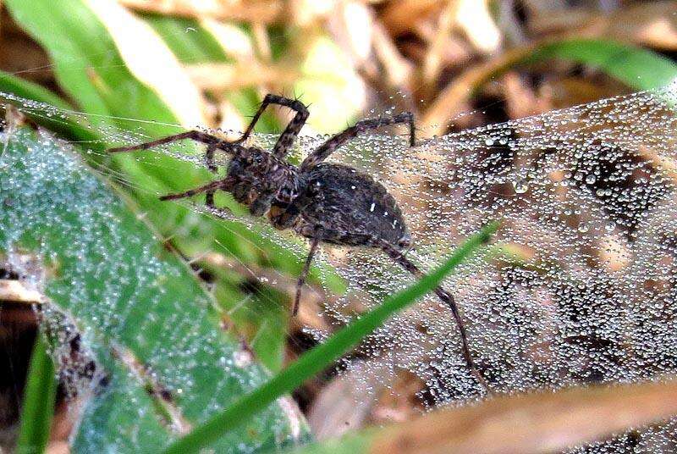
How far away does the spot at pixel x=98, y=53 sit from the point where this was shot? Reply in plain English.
Roughly 0.051 m.

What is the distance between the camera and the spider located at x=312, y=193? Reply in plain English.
Approximately 0.052 m.

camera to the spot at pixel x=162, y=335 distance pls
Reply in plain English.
Approximately 0.049 m.

